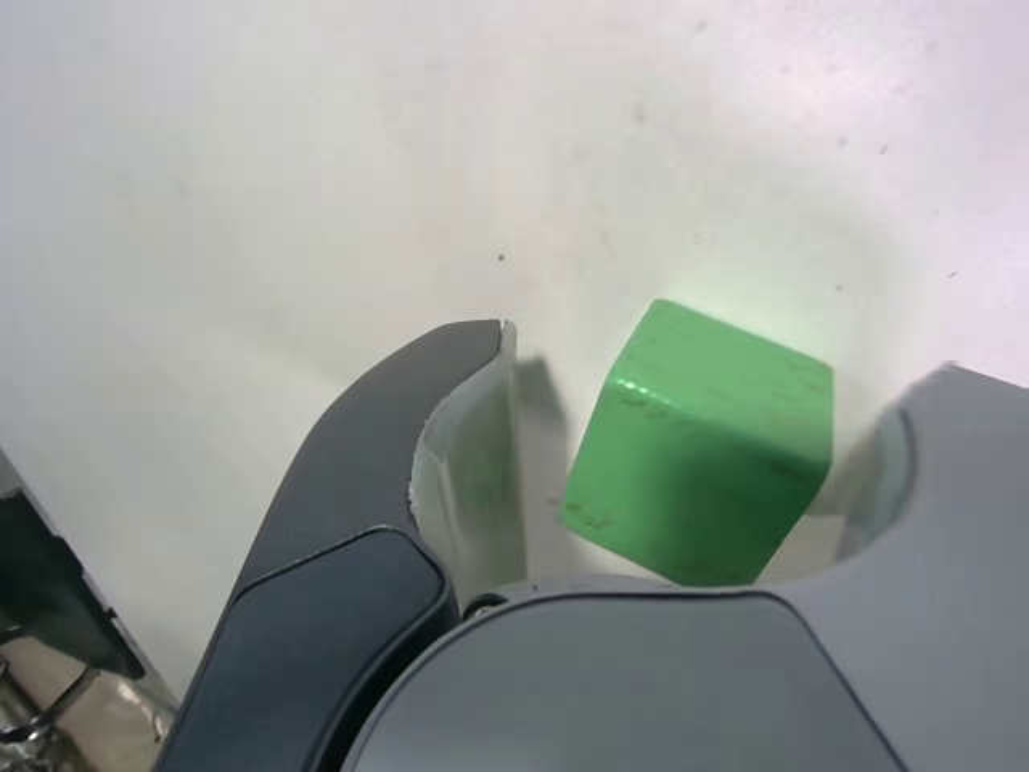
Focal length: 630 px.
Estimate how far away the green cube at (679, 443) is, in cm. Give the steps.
Actual size ≈ 4.1 cm
Edge pixels: (593, 409), (814, 497)
Size in the image = sqrt((814 - 593)^2 + (497 - 409)^2) = 238 px
Distance from the camera = focal length * actual size / size in the image = 630 * 4.1 / 238 = 10.9 cm
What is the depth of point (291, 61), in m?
0.150
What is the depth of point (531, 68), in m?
0.128
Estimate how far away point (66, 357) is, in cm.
25.8
